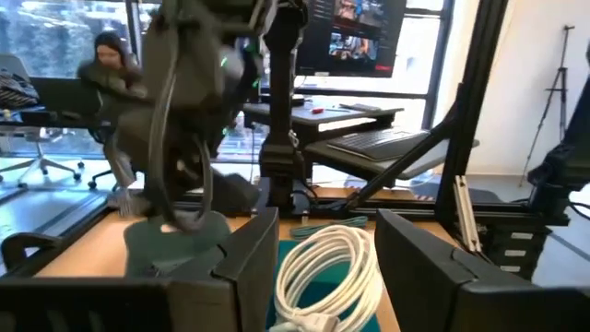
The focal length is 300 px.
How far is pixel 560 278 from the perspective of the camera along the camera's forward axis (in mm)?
1759

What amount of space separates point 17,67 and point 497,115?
4.205 meters

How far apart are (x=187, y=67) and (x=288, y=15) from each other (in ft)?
1.123

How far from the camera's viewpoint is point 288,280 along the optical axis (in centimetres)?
38.6

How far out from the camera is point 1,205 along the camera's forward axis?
7.589 ft

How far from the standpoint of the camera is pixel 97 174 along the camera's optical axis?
2780 millimetres

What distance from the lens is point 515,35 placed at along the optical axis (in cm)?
272.7

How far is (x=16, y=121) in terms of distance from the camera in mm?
1635

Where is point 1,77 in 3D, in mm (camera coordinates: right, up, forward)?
(-2056, 638, 2055)

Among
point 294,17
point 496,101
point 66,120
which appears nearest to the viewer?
point 294,17

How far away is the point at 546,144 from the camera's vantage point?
3.090 metres

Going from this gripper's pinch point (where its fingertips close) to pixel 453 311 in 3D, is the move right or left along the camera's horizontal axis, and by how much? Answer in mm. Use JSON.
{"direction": "right", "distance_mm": 21}

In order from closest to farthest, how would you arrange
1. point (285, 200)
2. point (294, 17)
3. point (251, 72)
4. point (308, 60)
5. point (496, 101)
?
point (251, 72) → point (294, 17) → point (285, 200) → point (308, 60) → point (496, 101)

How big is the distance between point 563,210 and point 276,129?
656 mm

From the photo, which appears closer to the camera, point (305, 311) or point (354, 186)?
point (305, 311)

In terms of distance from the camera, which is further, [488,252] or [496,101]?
[496,101]

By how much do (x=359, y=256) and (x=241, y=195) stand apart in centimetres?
14.9

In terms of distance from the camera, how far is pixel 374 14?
111.4cm

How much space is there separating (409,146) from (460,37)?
2.637m

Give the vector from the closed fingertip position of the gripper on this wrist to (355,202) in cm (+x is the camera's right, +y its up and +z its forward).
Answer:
(11.3, -5.2, 52.9)

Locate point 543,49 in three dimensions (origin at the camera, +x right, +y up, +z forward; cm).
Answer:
(232.1, 113.1, 278.9)

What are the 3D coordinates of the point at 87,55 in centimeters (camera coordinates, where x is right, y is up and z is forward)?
(-213.7, 114.8, 299.2)

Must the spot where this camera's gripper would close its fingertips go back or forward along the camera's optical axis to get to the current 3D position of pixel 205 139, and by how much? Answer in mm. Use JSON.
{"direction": "forward", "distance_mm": 167}

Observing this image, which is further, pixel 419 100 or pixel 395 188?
pixel 419 100

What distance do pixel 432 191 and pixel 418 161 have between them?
93mm

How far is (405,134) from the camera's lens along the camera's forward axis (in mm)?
1058

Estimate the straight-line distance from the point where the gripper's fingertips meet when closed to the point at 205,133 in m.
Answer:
0.192
